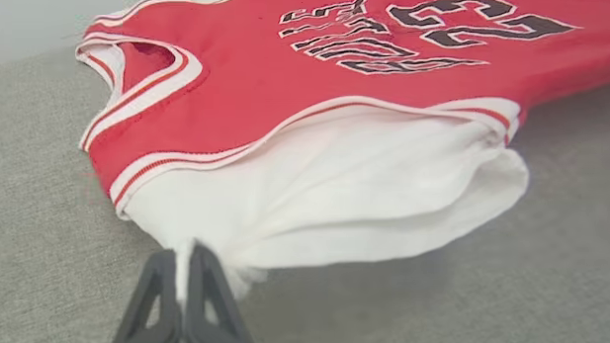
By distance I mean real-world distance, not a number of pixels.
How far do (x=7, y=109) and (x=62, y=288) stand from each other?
176 millimetres

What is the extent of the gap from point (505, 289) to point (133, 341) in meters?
0.166

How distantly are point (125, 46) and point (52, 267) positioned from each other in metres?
0.211

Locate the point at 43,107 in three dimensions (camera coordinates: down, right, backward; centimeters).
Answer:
(-4.4, -17.0, -29.8)

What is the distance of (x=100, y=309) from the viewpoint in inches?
7.05

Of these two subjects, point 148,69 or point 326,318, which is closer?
point 326,318

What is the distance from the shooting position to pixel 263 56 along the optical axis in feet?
1.055

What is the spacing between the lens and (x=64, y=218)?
0.215 metres

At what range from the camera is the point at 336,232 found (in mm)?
146

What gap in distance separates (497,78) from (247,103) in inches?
5.02

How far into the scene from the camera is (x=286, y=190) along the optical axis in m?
0.160

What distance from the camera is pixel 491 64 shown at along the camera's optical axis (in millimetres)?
296

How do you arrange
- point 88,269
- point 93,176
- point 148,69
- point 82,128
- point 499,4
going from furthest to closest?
1. point 499,4
2. point 148,69
3. point 82,128
4. point 93,176
5. point 88,269

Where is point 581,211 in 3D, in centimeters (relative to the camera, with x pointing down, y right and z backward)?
(1.8, 11.7, -23.2)

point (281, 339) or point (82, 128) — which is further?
point (82, 128)

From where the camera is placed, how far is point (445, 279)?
0.663ft

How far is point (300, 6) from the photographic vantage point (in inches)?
15.83

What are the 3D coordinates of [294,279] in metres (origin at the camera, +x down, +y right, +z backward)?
(0.043, -0.004, -0.196)

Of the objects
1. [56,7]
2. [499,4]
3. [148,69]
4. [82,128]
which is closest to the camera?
[82,128]

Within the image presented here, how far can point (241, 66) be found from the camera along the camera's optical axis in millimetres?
310

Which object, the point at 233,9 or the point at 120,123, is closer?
the point at 120,123

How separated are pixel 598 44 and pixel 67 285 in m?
0.308

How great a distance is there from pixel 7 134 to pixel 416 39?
0.863ft
